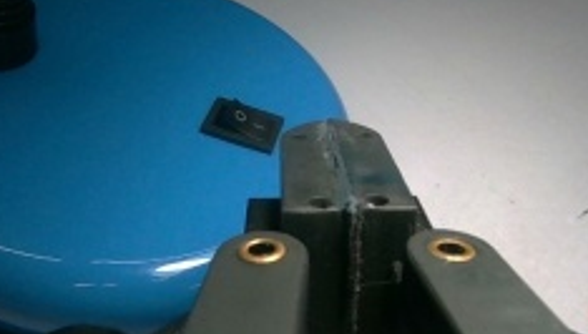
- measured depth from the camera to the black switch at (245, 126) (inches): 6
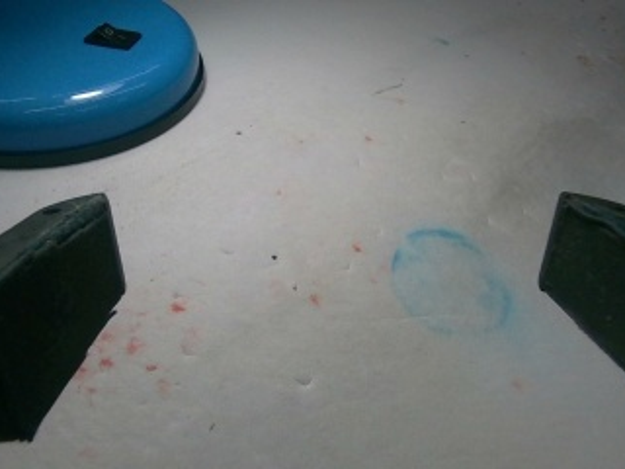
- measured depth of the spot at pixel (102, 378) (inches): 5
